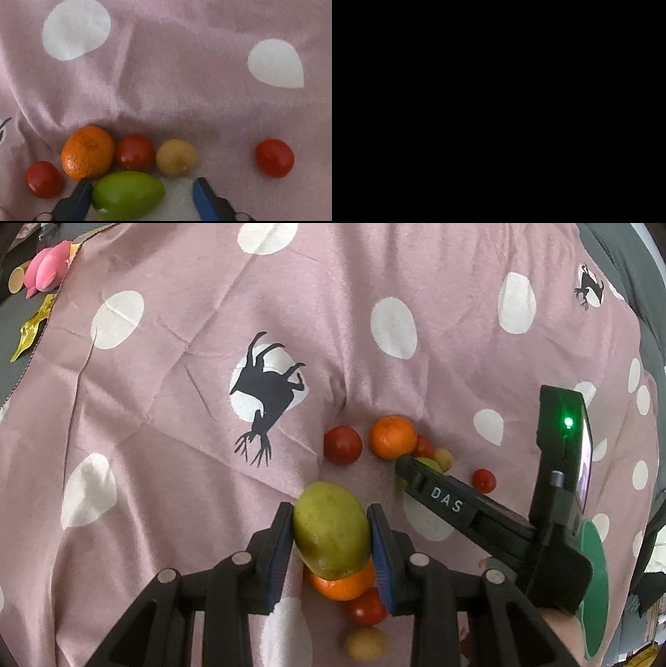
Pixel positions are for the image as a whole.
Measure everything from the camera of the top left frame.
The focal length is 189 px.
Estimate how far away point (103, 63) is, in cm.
13.8
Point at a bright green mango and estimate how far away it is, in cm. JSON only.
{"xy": [128, 195], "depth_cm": 10.1}
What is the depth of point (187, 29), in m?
0.15
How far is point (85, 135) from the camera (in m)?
0.12
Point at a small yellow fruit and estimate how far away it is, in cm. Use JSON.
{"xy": [177, 157], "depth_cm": 11.4}
